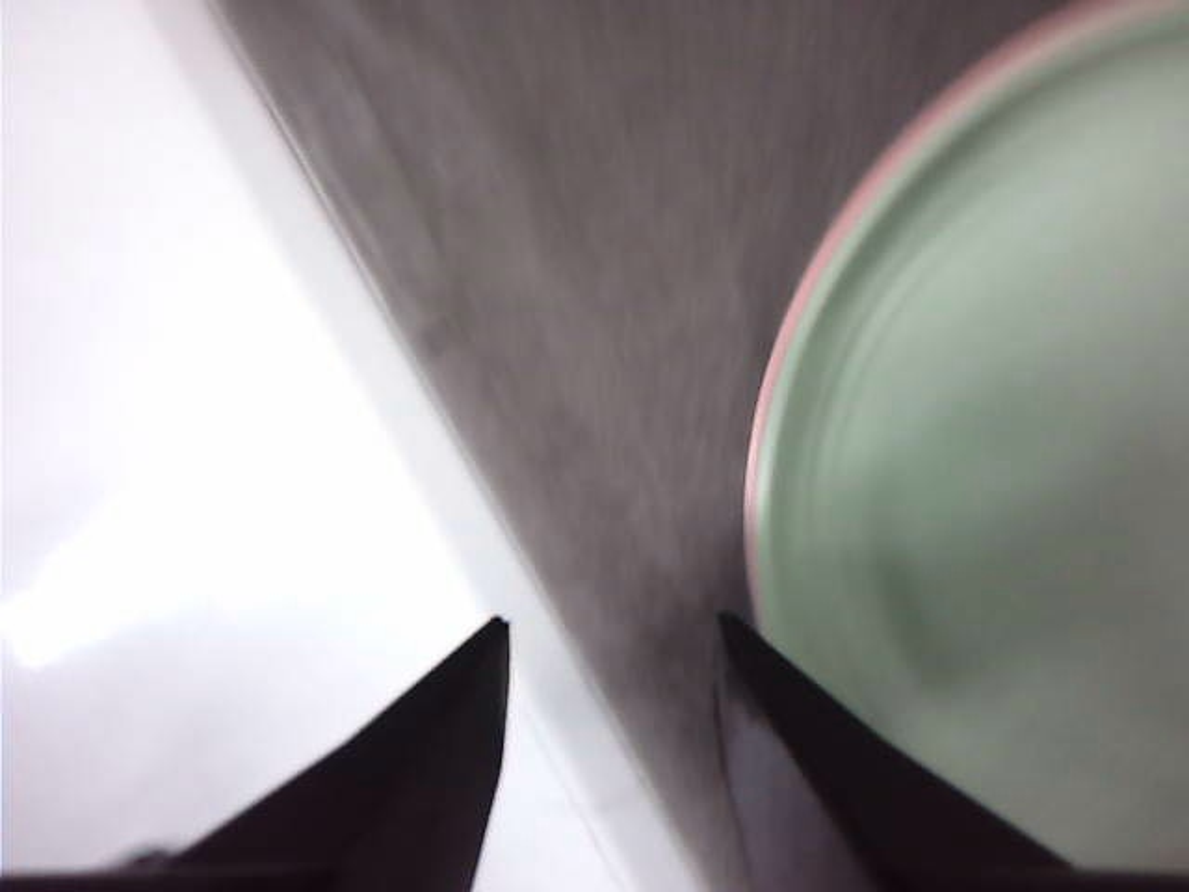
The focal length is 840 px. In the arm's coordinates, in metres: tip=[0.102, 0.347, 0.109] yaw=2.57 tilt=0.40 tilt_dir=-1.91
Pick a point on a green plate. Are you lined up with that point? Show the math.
Green plate: pixel (968, 474)
Going straight down, the gripper lands at: (644, 564)
Gap right in the picture ~ 0.078 m
Gap up in the picture ~ 0.024 m
Picture right, in the arm's axes = (cos(yaw), sin(yaw)) = (cos(2.57), sin(2.57)) = (-0.841, 0.541)
Picture up, in the arm's axes = (-sin(yaw), cos(yaw)) = (-0.541, -0.841)
Move = gap right * picture right + gap up * picture up = 0.078 * (-0.841, 0.541) + 0.024 * (-0.541, -0.841) = (-0.079, 0.022) m
Goal = tip + move = (0.102, 0.347) + (-0.079, 0.022) = (0.023, 0.369) m
Length of the move = sqrt((-0.079)**2 + 0.022**2) = 0.082 m
Lined up (within 0.02 m)? 0.082 >= 0.02, so no
